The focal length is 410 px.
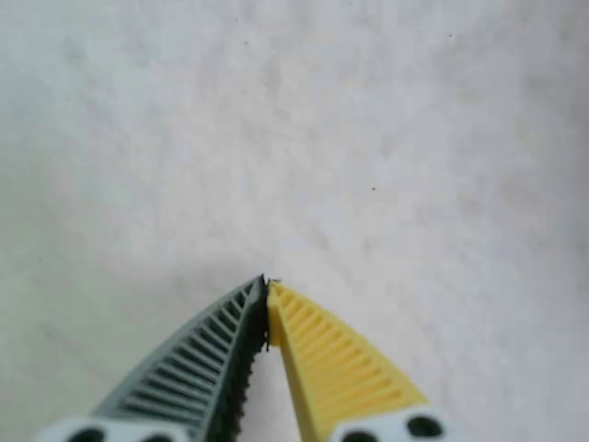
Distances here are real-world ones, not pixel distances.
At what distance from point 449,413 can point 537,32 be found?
136 millimetres

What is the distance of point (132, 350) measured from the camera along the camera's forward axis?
14.1cm

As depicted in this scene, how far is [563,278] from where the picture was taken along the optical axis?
0.14 metres

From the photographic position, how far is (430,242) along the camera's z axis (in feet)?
0.46

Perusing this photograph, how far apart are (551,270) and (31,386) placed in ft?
0.59

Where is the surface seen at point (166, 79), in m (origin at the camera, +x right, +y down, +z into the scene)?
(-0.048, -0.053, 0.156)

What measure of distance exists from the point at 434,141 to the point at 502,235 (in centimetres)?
3.9

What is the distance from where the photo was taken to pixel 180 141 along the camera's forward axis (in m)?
0.15

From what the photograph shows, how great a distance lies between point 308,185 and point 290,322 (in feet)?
0.18

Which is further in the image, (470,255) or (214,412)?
(470,255)

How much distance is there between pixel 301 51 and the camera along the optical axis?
0.507ft

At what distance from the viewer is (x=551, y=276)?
137mm

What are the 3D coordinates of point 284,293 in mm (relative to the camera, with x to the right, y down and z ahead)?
(-3, 21, 122)

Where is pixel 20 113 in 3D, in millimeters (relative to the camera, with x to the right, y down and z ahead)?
(-104, -41, 158)

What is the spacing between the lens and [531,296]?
5.37 inches

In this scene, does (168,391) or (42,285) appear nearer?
(168,391)

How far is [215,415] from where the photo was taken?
0.264ft

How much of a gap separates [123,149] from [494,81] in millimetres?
136

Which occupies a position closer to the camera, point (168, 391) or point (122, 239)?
point (168, 391)

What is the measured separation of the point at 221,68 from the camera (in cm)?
15.6

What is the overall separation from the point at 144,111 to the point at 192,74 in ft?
0.07
